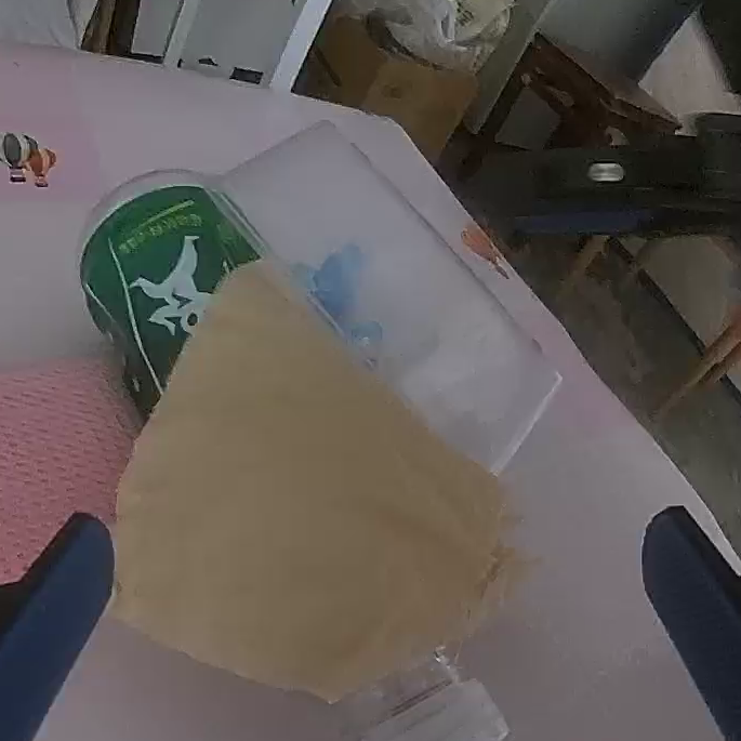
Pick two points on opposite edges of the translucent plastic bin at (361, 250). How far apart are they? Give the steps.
Actual span ≈ 13.7 cm
Edges: (272, 149), (526, 436)
Span in the image = sqrt((526 - 272)^2 + (436 - 149)^2) = 383 px
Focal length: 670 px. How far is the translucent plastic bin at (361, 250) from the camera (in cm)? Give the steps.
Distance = focal length * actual span / span in the image = 670 * 13.7 / 383 = 24.0 cm
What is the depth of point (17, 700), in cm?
7.0
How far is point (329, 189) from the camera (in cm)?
22.7
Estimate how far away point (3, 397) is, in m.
0.177
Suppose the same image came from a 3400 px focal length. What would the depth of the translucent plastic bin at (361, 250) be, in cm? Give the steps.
Distance = focal length * actual span / span in the image = 3400 * 13.7 / 383 = 121.6 cm
